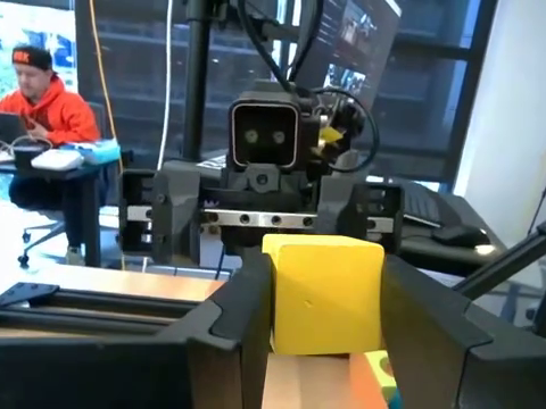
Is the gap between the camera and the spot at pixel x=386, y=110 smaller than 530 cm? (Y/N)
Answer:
Y.
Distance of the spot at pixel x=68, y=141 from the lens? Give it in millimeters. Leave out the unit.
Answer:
2013
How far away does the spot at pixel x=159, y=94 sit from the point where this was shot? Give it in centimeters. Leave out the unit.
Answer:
271.1
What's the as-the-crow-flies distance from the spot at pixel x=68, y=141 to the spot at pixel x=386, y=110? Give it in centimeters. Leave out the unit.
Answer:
229.6
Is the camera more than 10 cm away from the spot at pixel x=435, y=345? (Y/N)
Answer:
N.
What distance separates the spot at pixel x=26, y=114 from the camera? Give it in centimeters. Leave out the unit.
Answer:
204.0
